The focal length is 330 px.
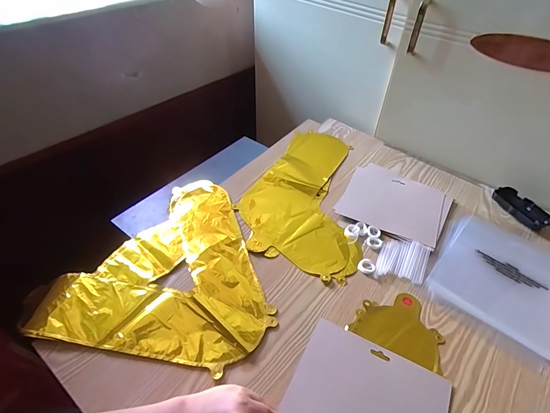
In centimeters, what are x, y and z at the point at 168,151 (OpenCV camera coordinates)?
(-37.1, -19.0, 114.3)

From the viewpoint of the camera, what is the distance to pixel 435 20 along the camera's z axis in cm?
64.4

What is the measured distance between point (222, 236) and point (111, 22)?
627mm

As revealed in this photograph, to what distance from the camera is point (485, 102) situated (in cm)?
67.0

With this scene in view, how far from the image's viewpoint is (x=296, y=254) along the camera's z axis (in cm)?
59.4

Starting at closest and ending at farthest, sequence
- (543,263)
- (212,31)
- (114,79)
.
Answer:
(543,263), (114,79), (212,31)

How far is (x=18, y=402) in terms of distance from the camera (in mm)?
863

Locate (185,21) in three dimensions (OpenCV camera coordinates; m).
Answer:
(-0.279, -0.575, 1.025)

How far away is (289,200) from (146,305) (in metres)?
0.341

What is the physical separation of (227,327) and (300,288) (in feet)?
0.440

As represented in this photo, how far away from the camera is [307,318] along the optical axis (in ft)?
1.684

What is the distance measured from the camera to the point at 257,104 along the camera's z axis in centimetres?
119.2

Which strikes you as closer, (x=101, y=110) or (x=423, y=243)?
(x=423, y=243)

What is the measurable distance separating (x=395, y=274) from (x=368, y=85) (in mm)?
755

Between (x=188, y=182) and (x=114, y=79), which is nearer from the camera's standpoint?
(x=188, y=182)

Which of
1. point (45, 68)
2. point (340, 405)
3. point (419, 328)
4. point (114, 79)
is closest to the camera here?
point (340, 405)

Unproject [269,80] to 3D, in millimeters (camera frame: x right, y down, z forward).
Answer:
(-18, -433, 1137)

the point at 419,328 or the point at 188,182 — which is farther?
the point at 188,182

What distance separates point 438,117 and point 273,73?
1.926 ft

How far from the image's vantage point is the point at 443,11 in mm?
631

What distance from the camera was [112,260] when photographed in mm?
575

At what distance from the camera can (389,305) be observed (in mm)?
534

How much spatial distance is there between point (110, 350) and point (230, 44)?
1.058m
